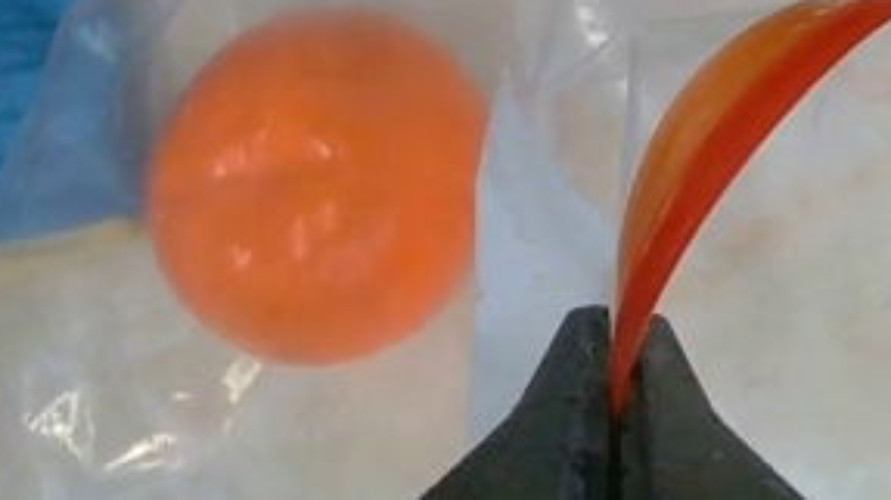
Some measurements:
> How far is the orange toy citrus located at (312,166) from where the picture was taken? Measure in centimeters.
I'd estimate 28.2 centimeters.
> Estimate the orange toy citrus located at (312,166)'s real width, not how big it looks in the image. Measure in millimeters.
Looks like 79 millimeters.
